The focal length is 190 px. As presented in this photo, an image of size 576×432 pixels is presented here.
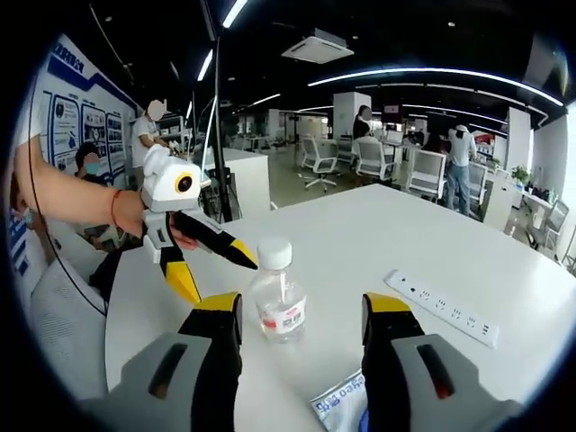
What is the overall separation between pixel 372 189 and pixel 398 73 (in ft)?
16.156

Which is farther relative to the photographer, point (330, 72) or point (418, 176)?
point (330, 72)

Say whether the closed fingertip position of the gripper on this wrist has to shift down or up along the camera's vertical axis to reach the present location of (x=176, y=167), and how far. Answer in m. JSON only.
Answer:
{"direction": "up", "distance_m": 0.103}

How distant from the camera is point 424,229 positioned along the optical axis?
1.701ft

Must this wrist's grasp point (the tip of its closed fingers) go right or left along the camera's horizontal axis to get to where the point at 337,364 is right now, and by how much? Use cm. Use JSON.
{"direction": "right", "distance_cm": 4.2}

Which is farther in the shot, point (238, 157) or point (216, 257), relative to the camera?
point (238, 157)

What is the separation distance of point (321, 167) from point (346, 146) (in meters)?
1.095

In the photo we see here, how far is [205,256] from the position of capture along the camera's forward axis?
0.419 metres

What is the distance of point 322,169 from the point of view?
10.235 feet

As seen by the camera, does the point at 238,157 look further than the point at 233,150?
No

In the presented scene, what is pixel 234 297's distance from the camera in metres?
0.094

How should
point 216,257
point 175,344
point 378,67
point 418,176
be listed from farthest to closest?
1. point 378,67
2. point 418,176
3. point 216,257
4. point 175,344

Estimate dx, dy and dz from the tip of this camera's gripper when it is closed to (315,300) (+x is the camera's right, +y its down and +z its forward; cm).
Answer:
(1.8, 10.6, 18.3)

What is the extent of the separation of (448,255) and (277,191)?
10.053 ft

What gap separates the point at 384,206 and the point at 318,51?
10.339 ft

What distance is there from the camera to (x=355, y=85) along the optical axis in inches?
185.16

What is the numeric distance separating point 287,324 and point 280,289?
0.052m

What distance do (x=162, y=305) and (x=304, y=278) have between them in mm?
298

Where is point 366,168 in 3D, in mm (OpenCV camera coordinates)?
(1061, -639, 2811)

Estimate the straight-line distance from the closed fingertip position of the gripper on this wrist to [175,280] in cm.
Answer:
12.9

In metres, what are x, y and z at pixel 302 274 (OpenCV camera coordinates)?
(0.008, 0.133, 0.376)

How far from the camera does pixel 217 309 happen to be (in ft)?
0.258

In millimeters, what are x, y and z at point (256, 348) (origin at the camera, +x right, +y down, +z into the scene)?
(-62, 204, 218)

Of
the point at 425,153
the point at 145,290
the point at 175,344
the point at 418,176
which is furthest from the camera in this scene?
the point at 418,176

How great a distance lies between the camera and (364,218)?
0.608 m

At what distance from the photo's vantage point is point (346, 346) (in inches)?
8.62

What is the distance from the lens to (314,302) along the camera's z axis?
0.305 metres
